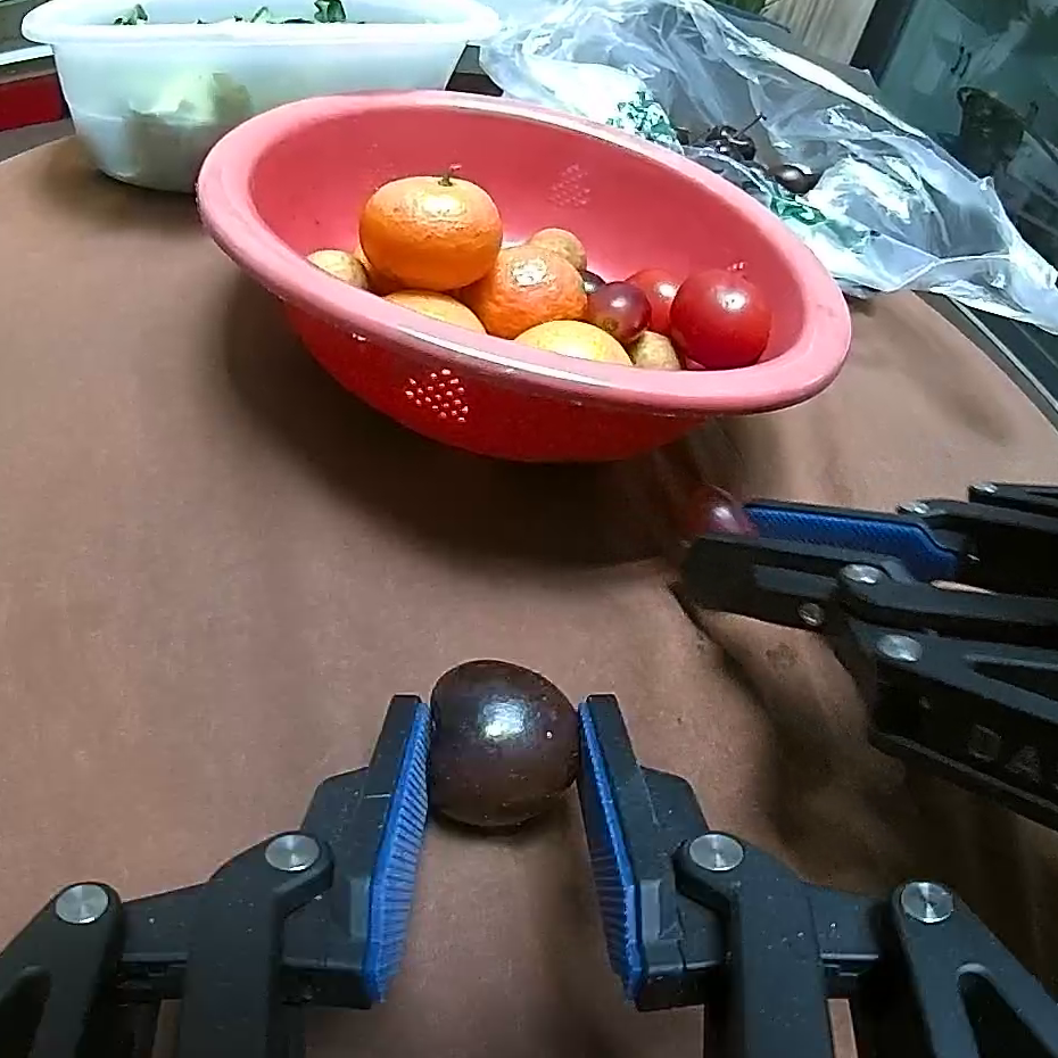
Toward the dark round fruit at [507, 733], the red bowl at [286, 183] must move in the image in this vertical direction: down.
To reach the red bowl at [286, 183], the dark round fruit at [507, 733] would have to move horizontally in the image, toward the left.
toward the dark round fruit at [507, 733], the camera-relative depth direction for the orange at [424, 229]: closer
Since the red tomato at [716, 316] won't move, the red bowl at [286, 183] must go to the right in the image to meet it.
